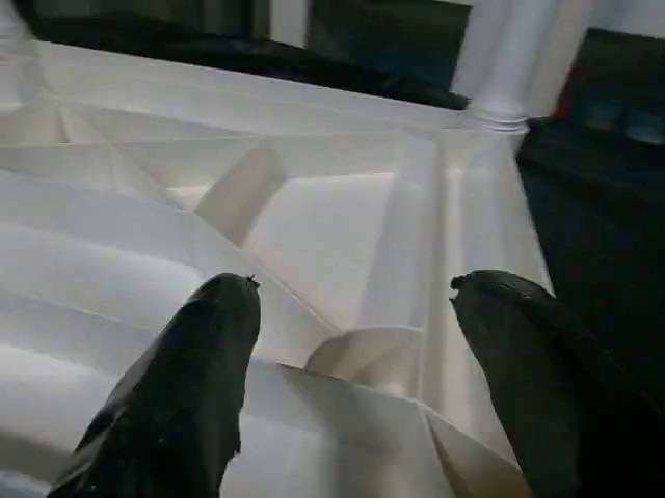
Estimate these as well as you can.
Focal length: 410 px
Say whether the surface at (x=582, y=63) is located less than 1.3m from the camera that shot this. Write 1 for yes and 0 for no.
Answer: 1
